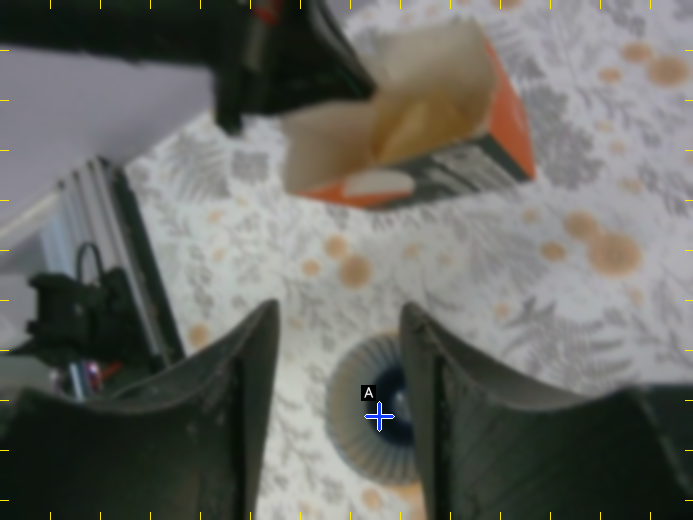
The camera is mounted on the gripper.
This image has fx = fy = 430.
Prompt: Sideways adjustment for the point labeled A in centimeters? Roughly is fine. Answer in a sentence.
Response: Compared with the fingertips, the point labeled A sits off to the side by 3 centimetres right.

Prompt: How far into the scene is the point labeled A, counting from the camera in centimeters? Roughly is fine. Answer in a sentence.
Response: In camera coordinates, the point labeled A has a depth of 34 centimetres.

